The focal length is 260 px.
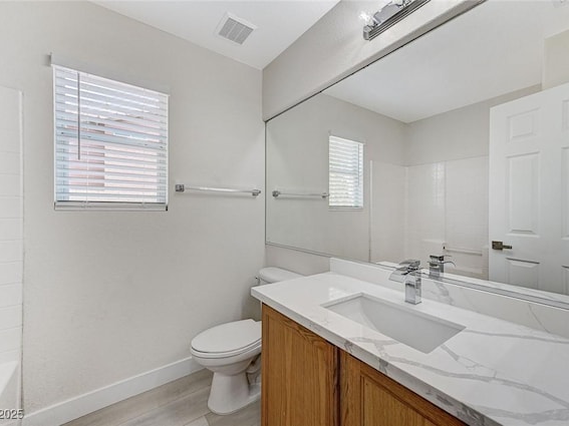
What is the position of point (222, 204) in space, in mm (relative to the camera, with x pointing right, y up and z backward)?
(-493, 64, -2064)

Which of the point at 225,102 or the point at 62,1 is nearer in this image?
the point at 62,1

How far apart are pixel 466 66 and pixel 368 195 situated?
2.27ft

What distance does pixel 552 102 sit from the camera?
2.69 ft

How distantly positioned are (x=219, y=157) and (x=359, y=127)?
110 centimetres

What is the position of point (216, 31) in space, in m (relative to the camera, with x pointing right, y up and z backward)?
(-0.47, 1.25, -1.79)

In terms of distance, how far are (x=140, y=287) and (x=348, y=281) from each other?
136 centimetres

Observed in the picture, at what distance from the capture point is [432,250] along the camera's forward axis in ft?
3.81

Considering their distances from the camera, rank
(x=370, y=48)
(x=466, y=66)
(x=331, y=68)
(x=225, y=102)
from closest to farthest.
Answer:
(x=466, y=66) < (x=370, y=48) < (x=331, y=68) < (x=225, y=102)

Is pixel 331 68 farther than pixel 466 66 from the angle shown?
Yes

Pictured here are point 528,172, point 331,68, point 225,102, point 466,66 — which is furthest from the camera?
point 225,102

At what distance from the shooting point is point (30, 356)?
141cm

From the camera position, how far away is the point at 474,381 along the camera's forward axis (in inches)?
23.1

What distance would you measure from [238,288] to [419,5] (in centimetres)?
208

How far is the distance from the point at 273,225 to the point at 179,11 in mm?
1602

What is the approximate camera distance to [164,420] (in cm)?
149

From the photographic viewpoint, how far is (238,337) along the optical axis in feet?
5.39

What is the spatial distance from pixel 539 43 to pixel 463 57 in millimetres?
233

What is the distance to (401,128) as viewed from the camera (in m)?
1.27

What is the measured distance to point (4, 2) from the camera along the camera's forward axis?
1.34 metres

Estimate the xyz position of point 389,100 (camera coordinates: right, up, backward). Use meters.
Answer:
(0.55, 0.58, -1.33)

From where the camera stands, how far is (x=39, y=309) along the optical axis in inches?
56.2
